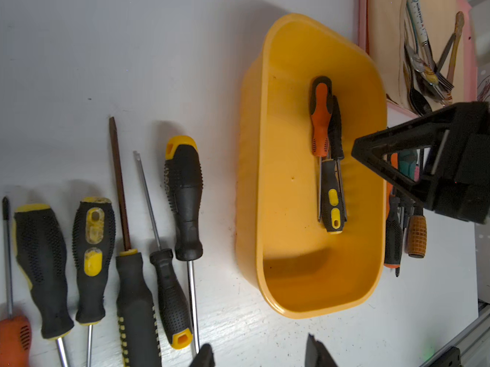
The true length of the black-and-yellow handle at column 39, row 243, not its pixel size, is 0.082 metres.
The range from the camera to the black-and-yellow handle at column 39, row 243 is 0.151 metres.
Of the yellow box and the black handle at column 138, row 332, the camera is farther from the yellow box.
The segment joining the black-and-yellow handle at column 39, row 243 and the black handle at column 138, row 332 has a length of 0.083 metres.
